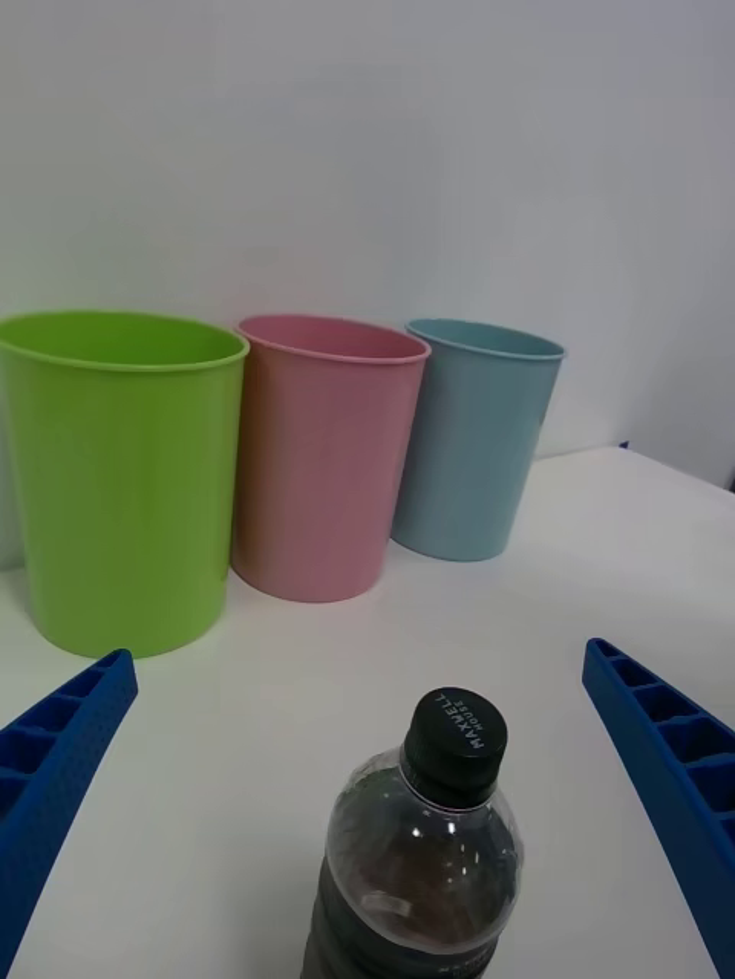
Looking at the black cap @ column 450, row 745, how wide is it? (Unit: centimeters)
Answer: 2.9 centimeters
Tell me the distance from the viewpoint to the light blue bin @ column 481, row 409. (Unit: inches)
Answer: 22.1 inches
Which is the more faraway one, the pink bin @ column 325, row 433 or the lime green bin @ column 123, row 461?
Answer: the pink bin
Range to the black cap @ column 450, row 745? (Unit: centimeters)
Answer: 17.6 centimeters
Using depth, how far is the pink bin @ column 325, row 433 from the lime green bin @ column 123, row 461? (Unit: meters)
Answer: 0.153 meters
